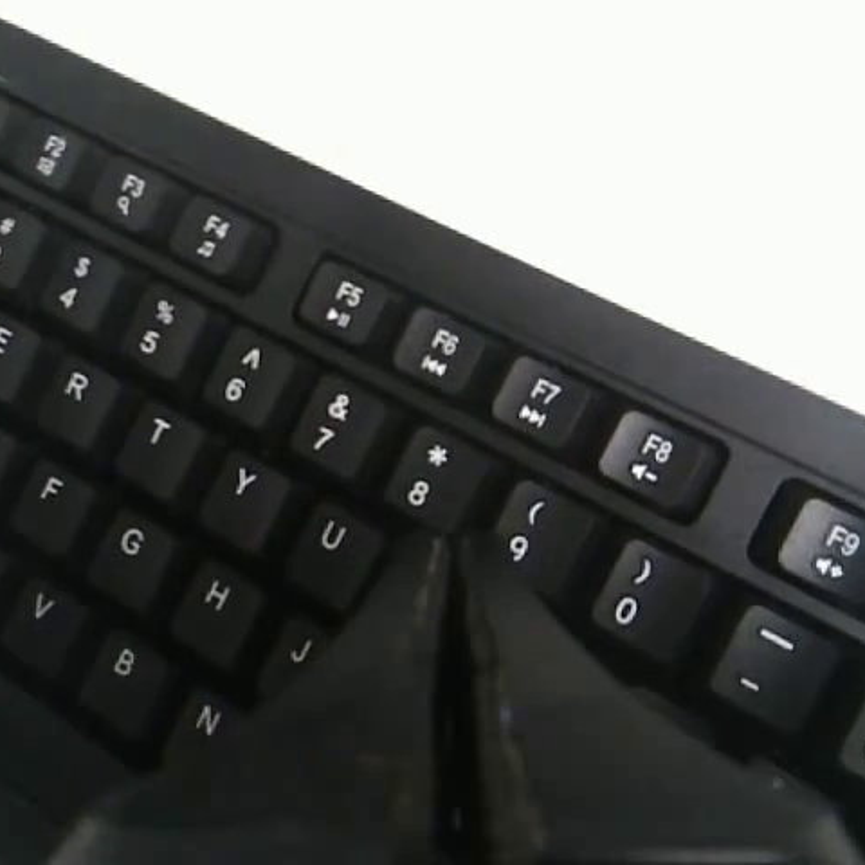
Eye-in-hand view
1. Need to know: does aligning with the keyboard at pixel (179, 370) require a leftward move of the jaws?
Yes
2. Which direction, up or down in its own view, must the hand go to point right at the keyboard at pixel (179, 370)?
Shift up.
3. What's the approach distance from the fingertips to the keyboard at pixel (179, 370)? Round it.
2 inches ahead.
